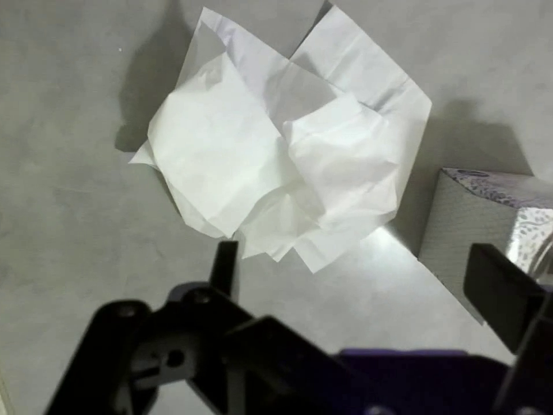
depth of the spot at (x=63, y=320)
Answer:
481 millimeters
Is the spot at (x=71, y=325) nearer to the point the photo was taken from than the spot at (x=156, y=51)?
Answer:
No
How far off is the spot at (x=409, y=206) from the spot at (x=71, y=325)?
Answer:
406 millimeters
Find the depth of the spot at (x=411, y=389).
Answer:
85 millimeters
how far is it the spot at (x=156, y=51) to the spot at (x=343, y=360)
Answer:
375 millimeters
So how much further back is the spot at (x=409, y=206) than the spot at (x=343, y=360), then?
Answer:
379 millimeters
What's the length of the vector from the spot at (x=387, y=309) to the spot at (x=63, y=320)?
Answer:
378 millimeters
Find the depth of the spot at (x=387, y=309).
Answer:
511 millimeters
